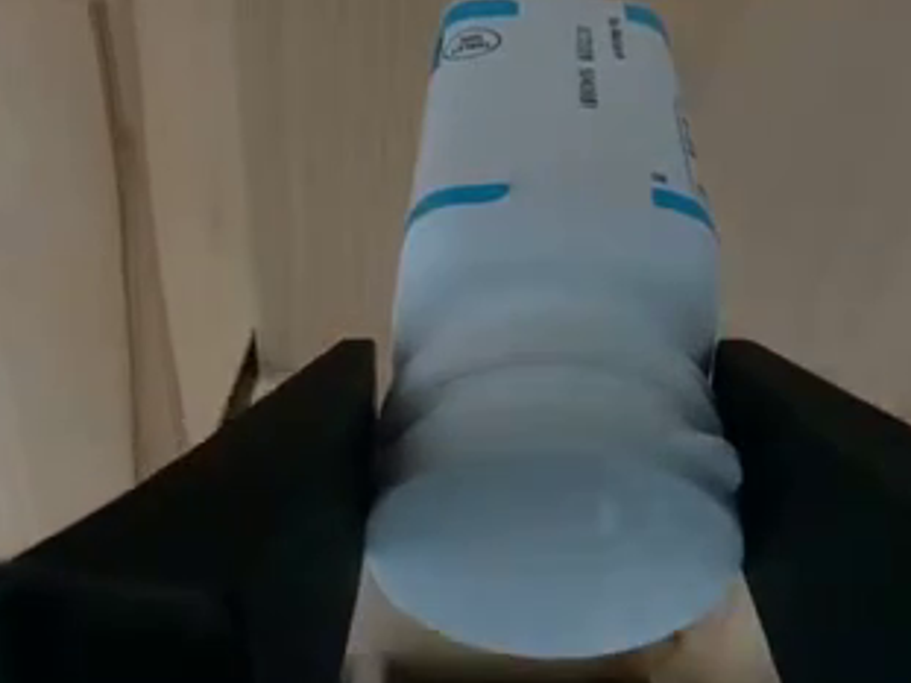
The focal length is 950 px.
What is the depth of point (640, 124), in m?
0.117
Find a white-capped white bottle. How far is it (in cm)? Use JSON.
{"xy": [558, 540], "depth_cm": 9.1}
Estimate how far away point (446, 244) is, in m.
0.104
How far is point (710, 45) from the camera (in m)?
0.175
